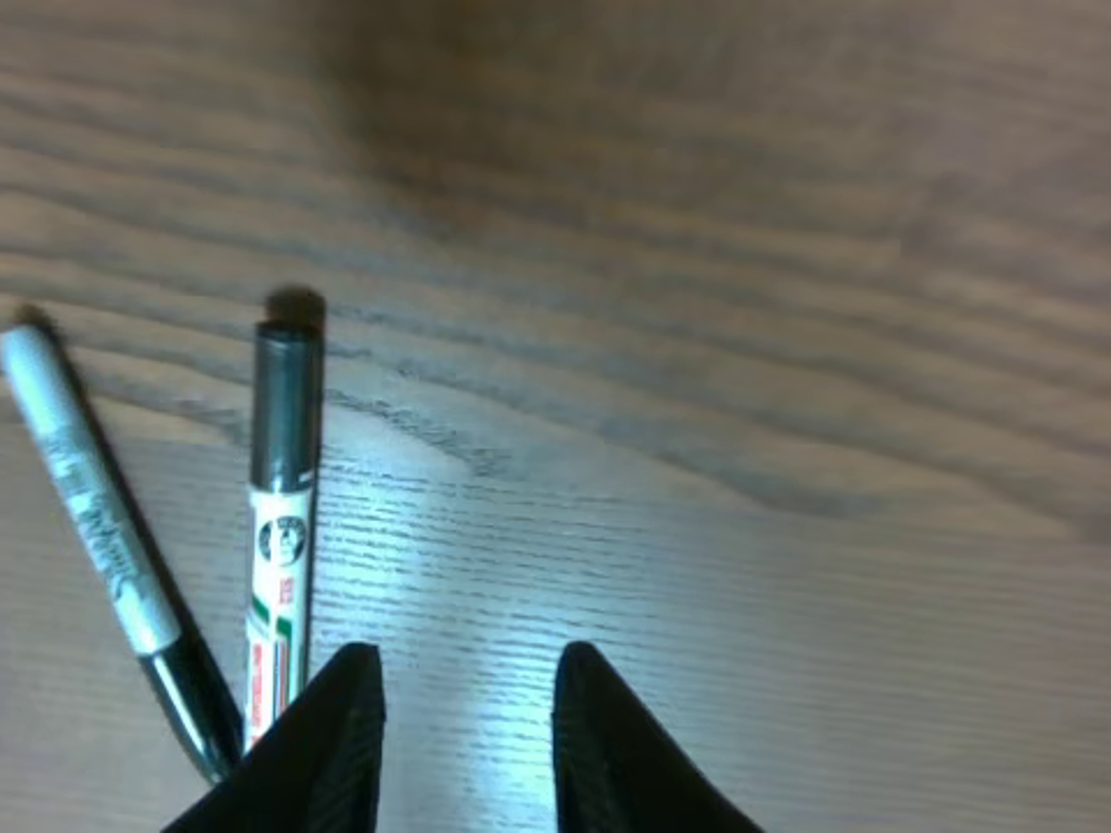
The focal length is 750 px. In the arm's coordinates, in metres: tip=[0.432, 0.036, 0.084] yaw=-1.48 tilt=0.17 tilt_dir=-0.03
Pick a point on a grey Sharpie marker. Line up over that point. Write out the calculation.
Grey Sharpie marker: pixel (174, 658)
Where the gripper would land: (450, 444)
Gap right in the image ≈ -0.071 m
Gap up in the image ≈ -0.056 m
Image right, in the arm's axes = (cos(yaw), sin(yaw)) = (cos(-1.48), sin(-1.48)) = (0.091, -0.996)
Image up, in the arm's axes = (-sin(yaw), cos(yaw)) = (0.996, 0.091)
Move = gap right × image right + gap up × image up = -0.071 × (0.091, -0.996) + (-0.056) × (0.996, 0.091) = (-0.062, 0.066) m
Target = tip + move = (0.432, 0.036) + (-0.062, 0.066) = (0.370, 0.102) m
Distance to move = √((-0.062)² + 0.066²) = 0.091 m
Lined up before the move (within 0.02 m)? 0.091 ≥ 0.02, so no
